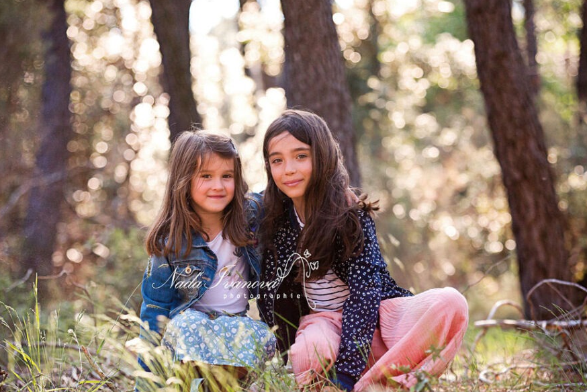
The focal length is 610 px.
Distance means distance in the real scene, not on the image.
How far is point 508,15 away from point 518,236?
187 centimetres

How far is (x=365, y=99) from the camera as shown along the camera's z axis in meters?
11.9

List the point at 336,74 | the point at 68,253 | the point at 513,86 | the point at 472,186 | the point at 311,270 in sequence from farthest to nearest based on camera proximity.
the point at 472,186 > the point at 68,253 > the point at 513,86 > the point at 336,74 > the point at 311,270

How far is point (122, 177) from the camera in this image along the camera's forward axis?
38.3 ft

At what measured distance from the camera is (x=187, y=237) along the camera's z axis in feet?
9.94

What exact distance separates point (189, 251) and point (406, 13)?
12419mm

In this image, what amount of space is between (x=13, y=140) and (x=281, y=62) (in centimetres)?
412

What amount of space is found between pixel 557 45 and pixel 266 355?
16.5 metres

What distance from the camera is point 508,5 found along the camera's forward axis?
513cm

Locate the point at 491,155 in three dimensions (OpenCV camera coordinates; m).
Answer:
(4.20, -0.86, 12.95)

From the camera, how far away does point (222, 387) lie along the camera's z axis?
2.69 metres

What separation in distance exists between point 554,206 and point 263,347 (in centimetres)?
334

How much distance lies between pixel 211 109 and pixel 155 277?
33.7 ft

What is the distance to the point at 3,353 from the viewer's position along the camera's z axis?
4.05m

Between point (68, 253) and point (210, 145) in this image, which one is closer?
point (210, 145)

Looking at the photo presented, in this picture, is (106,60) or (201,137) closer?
(201,137)

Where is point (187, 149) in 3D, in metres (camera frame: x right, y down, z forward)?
(-0.54, -0.24, 3.10)

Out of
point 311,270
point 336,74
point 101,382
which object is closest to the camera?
point 101,382

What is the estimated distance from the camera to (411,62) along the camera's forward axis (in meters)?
14.0

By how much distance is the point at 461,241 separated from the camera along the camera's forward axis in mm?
12421

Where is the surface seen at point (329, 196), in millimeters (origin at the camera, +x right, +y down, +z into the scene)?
(180, 0, 3049)

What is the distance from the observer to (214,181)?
121 inches

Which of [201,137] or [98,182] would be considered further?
[98,182]
